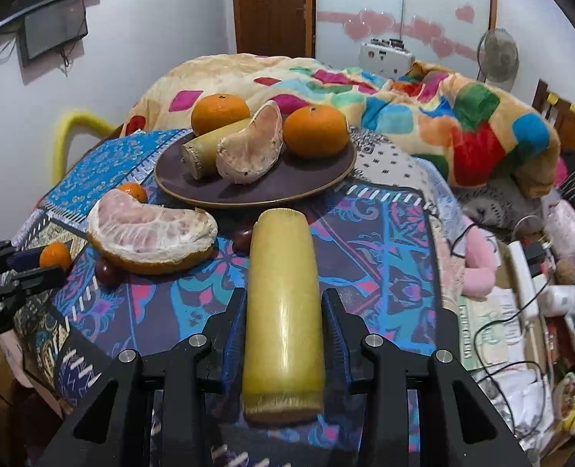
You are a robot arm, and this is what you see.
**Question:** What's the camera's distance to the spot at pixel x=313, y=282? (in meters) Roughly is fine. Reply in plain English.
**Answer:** About 0.11 m.

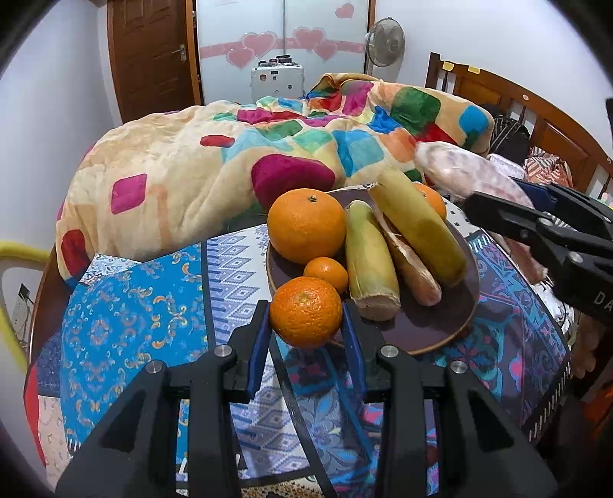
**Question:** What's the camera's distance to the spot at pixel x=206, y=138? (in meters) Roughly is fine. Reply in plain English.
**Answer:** About 0.47 m.

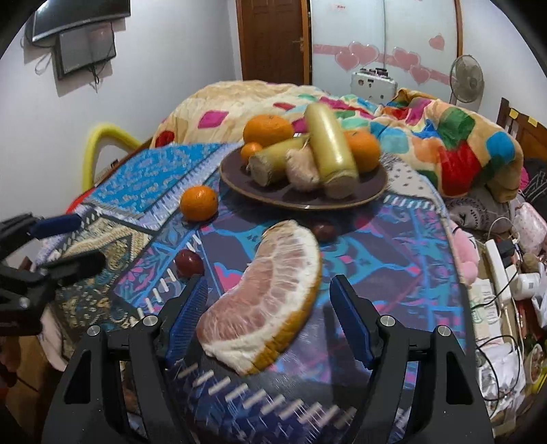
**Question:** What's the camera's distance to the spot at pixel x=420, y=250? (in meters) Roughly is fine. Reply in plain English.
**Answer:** About 0.15 m.

